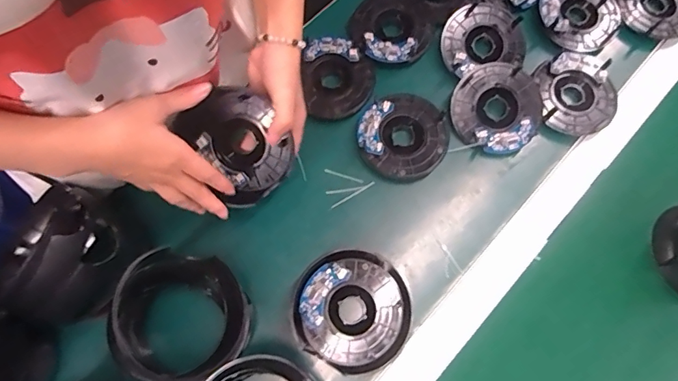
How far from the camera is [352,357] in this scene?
0.453 metres

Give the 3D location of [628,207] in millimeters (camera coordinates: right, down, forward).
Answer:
(359, 20, 552)

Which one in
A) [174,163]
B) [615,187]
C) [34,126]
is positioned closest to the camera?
[34,126]

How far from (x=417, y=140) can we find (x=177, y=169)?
0.262 m

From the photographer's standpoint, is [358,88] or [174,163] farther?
[358,88]

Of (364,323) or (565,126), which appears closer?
(364,323)

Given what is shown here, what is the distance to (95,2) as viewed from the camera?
0.248 meters

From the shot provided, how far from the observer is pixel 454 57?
1.755 feet

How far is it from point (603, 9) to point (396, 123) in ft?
1.035

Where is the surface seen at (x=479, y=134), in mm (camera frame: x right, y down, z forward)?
(162, -65, 511)

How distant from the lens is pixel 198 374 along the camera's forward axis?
40.6 centimetres

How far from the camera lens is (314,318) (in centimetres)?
45.4

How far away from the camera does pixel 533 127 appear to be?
1.666 feet

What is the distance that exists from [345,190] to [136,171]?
0.224 meters

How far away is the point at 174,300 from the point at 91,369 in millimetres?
97

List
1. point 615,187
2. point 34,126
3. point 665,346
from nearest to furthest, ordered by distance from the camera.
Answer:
point 34,126 < point 665,346 < point 615,187

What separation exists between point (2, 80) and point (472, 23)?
1.559ft

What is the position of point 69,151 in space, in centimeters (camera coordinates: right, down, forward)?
(-19.8, -3.0, 33.5)

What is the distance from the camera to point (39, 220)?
444 millimetres

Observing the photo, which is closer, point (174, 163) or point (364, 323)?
point (174, 163)

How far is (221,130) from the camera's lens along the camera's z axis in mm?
452

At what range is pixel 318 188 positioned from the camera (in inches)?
20.10

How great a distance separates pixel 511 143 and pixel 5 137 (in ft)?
1.539
